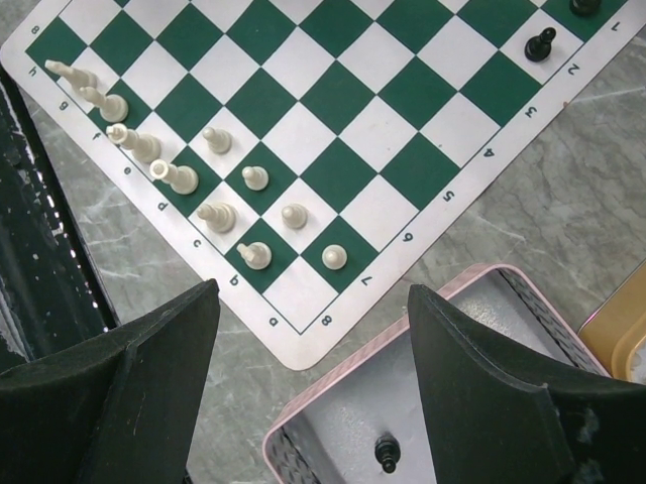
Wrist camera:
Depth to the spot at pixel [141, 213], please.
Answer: about 30.7 cm
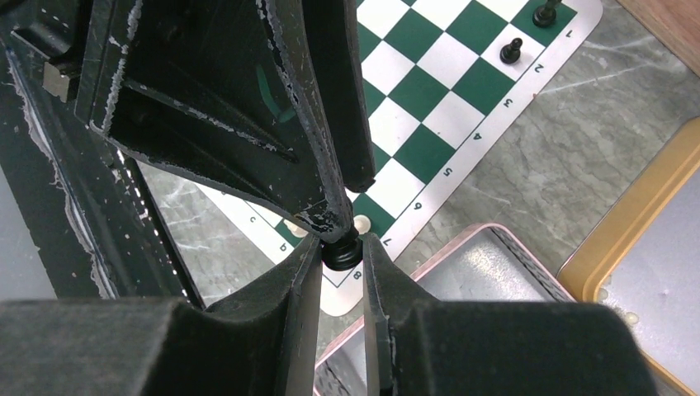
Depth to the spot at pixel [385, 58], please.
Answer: about 30.7 cm
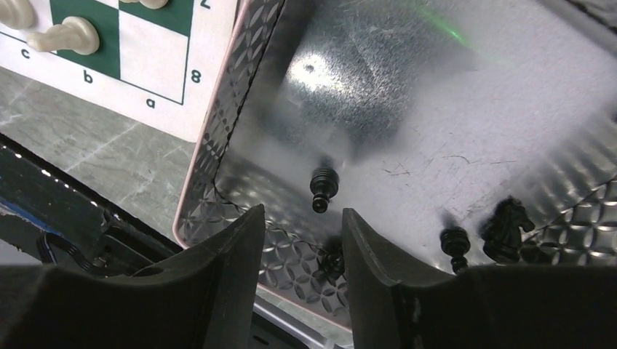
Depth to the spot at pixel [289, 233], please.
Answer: about 20.5 cm
